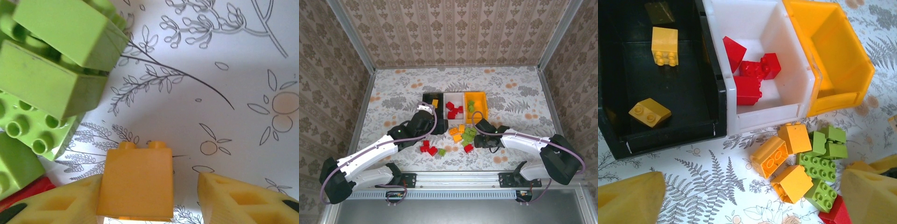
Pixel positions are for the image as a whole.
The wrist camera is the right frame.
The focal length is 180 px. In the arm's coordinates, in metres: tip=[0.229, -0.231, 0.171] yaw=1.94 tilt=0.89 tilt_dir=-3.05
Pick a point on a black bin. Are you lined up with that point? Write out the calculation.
Black bin: at (668, 140)
Going straight down, the gripper lands at: (713, 184)
Gap right in the image ≈ -0.057 m
Gap up in the image ≈ 0.044 m
Image right, in the arm's axes = (cos(yaw), sin(yaw)) = (cos(1.94), sin(1.94)) = (-0.361, 0.933)
Image up, in the arm's axes = (-sin(yaw), cos(yaw)) = (-0.933, -0.361)
Move = gap right * image right + gap up * image up = -0.057 * (-0.361, 0.933) + 0.044 * (-0.933, -0.361) = (-0.020, -0.069) m
Target = tip + move = (0.229, -0.231) + (-0.020, -0.069) = (0.209, -0.300) m
Length of the move = sqrt((-0.020)^2 + (-0.069)^2) = 0.072 m
Lined up (within 0.02 m)? 0.072 >= 0.02, so no
